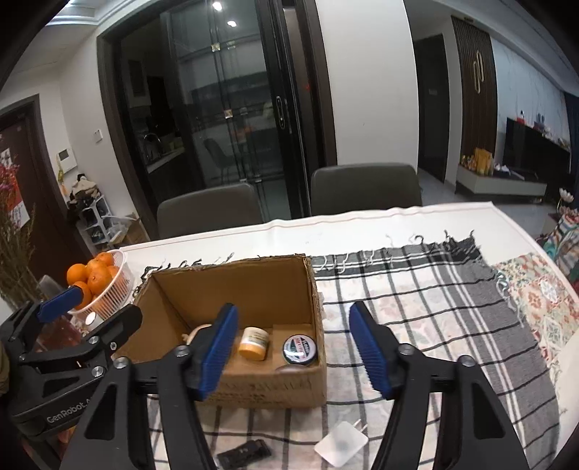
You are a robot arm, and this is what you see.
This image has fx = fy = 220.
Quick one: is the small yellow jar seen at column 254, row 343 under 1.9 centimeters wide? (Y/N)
N

